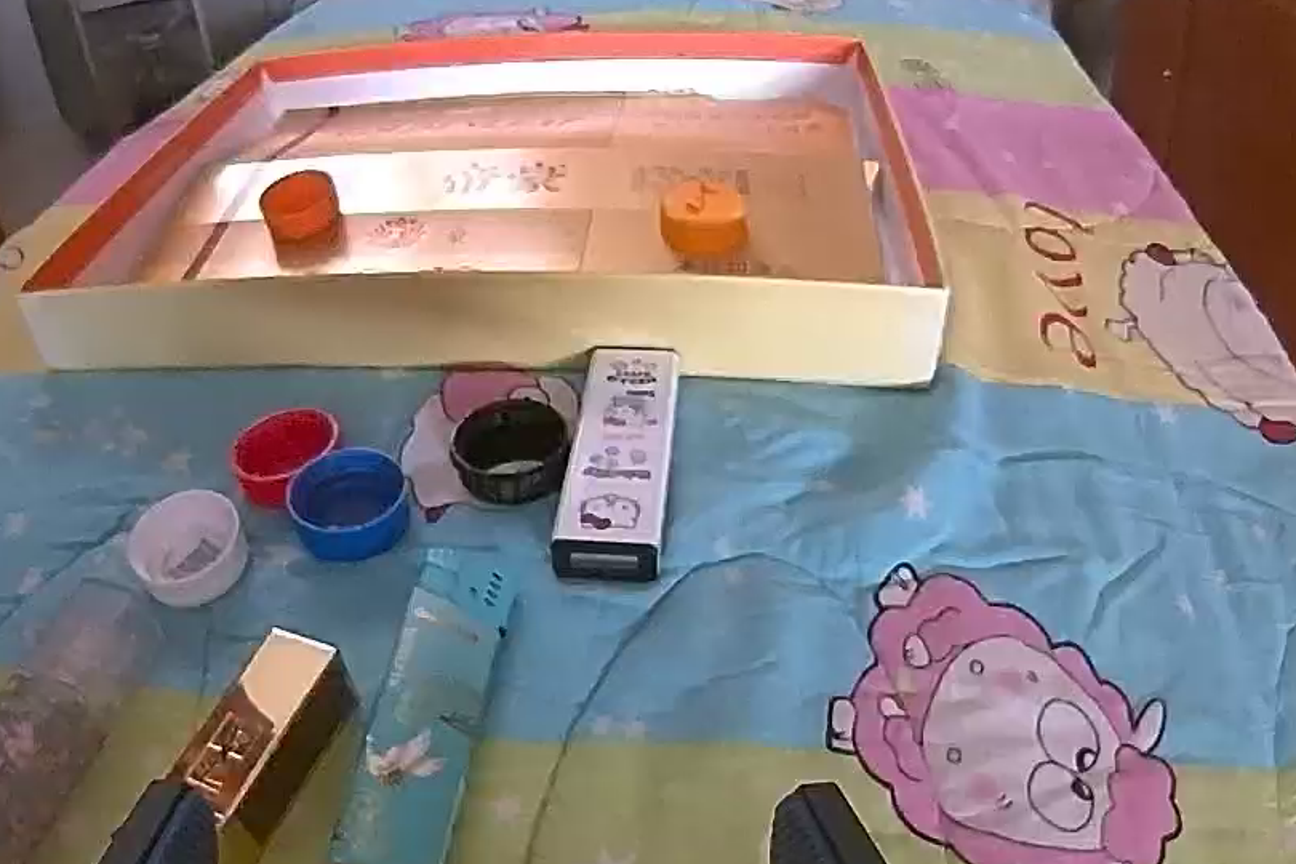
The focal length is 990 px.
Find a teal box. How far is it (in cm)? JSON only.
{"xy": [408, 781], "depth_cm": 18.4}
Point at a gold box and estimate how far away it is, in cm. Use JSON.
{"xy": [258, 744], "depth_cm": 18.7}
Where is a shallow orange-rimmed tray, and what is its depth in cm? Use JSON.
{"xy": [498, 175], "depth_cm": 36.7}
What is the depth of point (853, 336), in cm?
25.4
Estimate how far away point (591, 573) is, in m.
0.227
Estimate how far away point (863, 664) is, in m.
0.201
